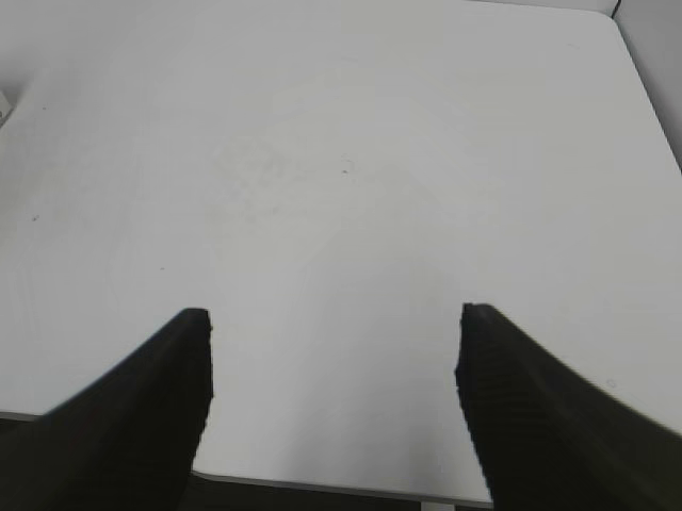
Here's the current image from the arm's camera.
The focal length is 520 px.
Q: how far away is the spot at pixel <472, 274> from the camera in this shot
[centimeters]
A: 40.0
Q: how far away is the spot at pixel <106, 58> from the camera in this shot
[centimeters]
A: 55.2
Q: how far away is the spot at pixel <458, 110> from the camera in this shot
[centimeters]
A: 51.8
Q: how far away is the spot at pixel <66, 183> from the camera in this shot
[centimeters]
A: 44.4
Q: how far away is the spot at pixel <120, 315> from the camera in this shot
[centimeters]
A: 36.9
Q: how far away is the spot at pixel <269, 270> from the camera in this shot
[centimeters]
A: 39.6
